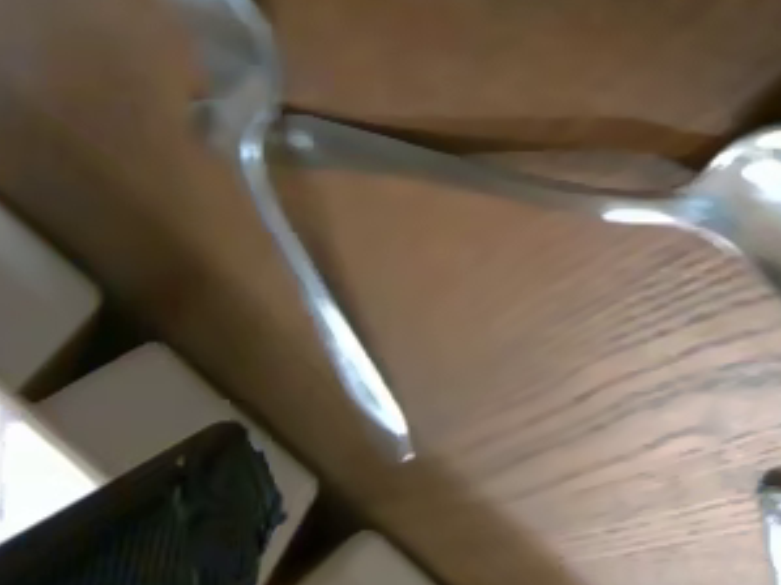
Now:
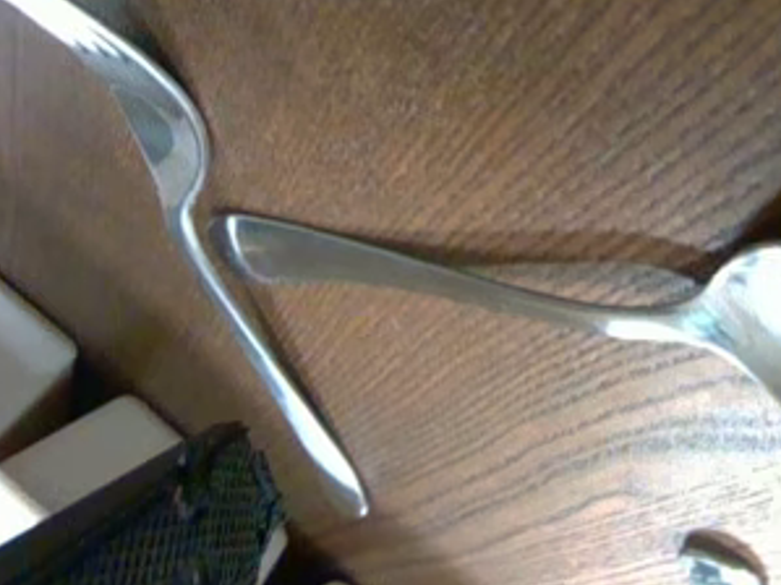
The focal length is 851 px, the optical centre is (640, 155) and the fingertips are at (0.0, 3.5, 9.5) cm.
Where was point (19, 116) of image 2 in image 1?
[57, 46]
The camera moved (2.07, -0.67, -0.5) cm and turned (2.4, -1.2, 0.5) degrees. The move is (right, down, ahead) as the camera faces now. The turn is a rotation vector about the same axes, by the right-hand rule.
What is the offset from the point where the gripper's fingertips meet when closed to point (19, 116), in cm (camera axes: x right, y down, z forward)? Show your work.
In image 1: (57, 46)
Lens distortion: small
Without the rotation = (57, 46) rotated by (-2.4, 1.2, -0.5) degrees = (84, 88)
Shift in x = 84 - 19 = 65 px
Pixels from centre = 84 - 640 = -556 px
Depth = (focal length * move right - pixels from centre * move ahead) / shift = (851 * 2.07 - (-556) * (-0.5)) / 65 = (1761.57 - 278) / 65 = 1483.57 / 65 = 22.8 cm
Right of the camera ~ -16.9 cm
Down from the camera ~ -1.1 cm
Offset = (right, down, depth) - fingertips = (-16.9, -1.1, 22.8) - (0.0, 3.5, 9.5) = (-16.9, -4.6, 13.3) cm
Between the fingers? no
